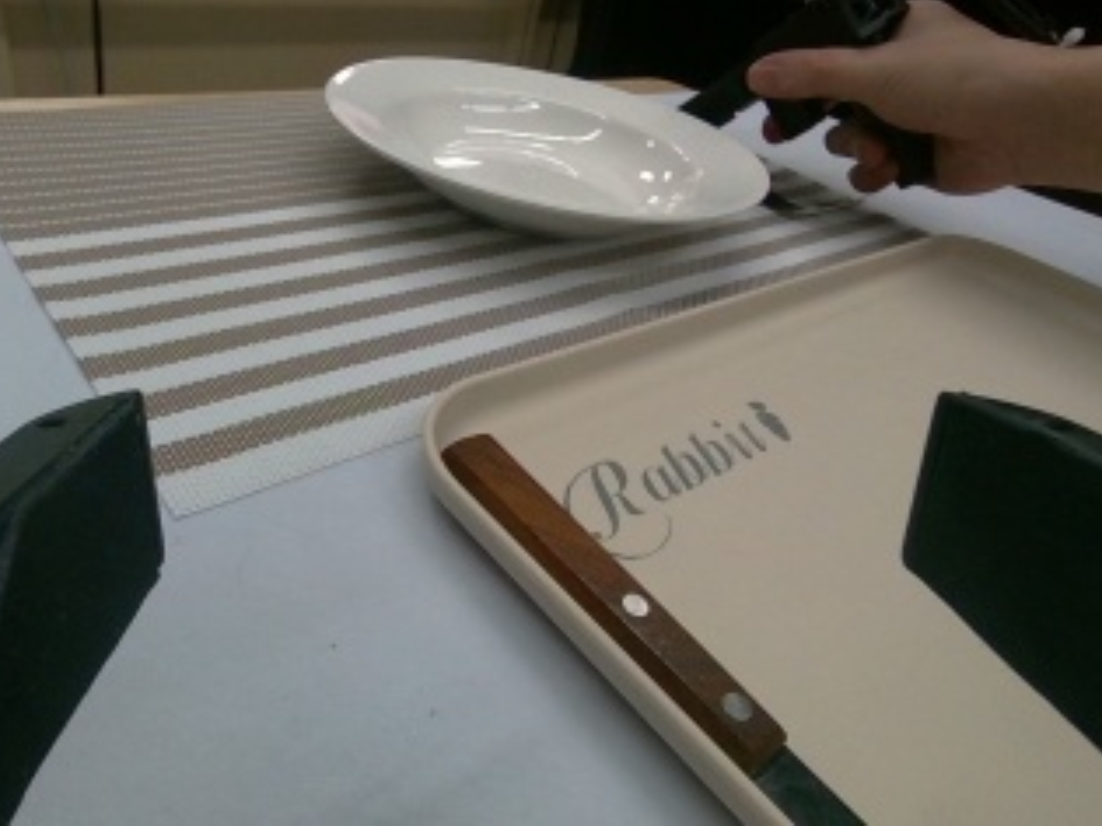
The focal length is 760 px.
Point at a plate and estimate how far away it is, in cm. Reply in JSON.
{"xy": [561, 155], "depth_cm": 42.1}
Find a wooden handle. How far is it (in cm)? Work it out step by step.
Pixel: (557, 540)
Opposite edges: (454, 441), (771, 757)
Apparent span = sqrt((771 - 454)^2 + (757 - 441)^2) = 448 px
True span: about 9.7 cm
Distance from the camera = focal length * true span / apparent span = 760 * 9.7 / 448 = 16.5 cm
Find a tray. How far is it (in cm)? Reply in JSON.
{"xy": [715, 432], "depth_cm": 24.0}
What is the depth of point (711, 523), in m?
0.207
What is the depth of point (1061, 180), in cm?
36.0
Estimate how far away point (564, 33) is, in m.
1.880
